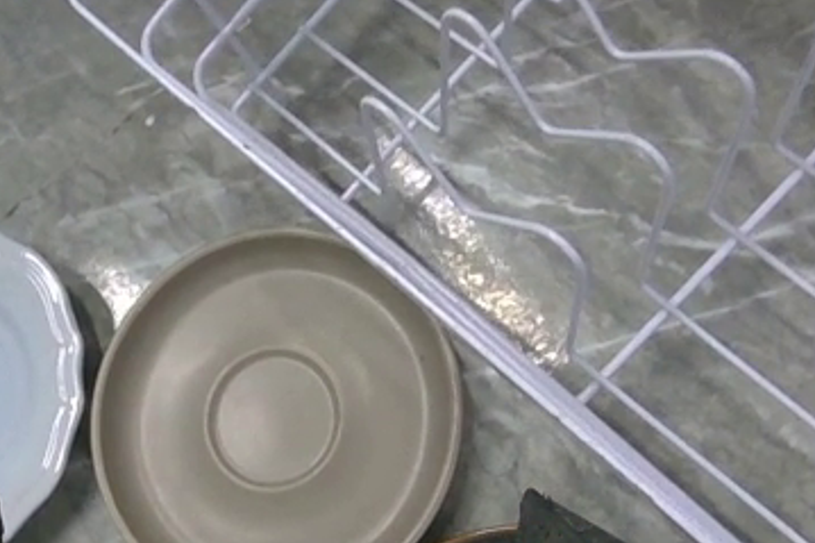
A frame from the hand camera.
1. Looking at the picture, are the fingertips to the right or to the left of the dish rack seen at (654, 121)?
left
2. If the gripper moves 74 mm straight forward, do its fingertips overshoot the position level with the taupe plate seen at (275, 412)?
No.
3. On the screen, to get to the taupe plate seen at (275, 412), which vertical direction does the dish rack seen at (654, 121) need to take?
down
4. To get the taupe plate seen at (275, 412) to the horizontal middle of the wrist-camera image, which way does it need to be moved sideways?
right
